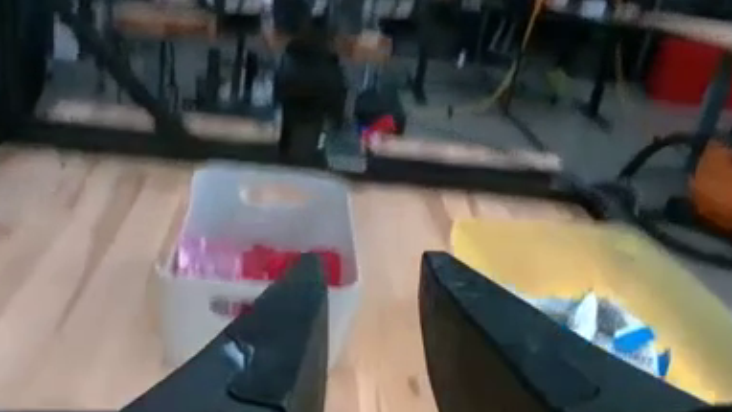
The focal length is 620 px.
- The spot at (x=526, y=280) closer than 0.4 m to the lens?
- no
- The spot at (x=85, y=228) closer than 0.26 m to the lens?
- no
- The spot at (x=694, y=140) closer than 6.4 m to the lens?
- yes
